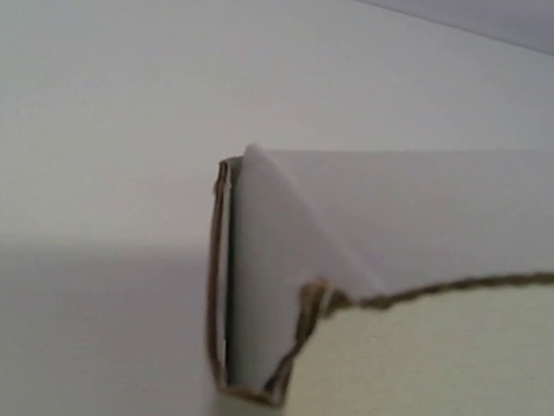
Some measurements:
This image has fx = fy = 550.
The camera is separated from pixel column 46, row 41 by 13 in.
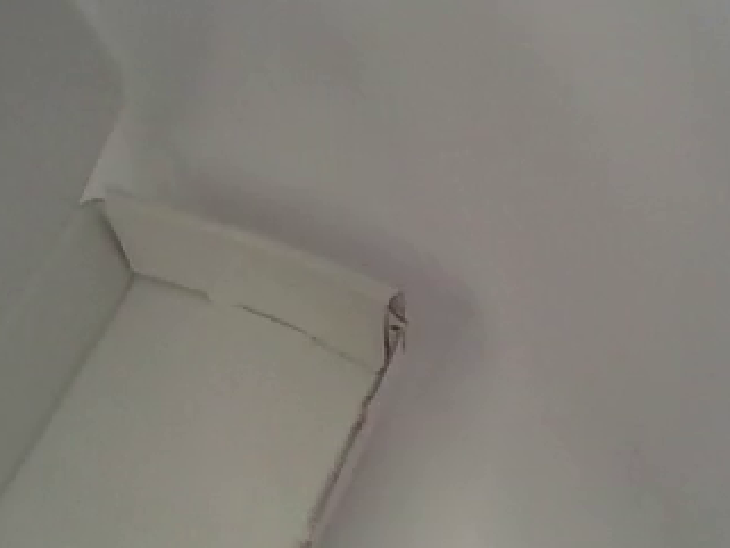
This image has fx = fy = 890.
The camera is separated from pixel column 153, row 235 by 12 in.
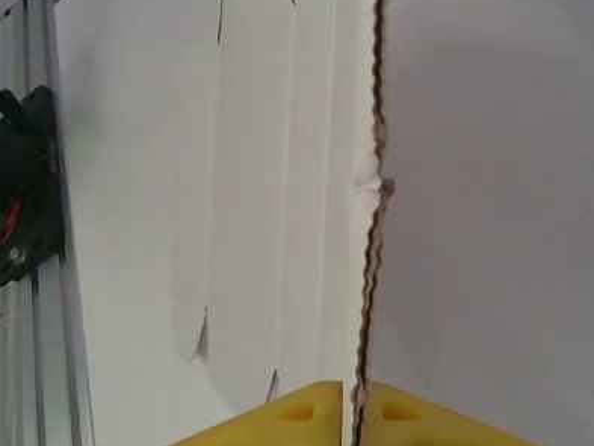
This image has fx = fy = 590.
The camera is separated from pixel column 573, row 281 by 10 in.
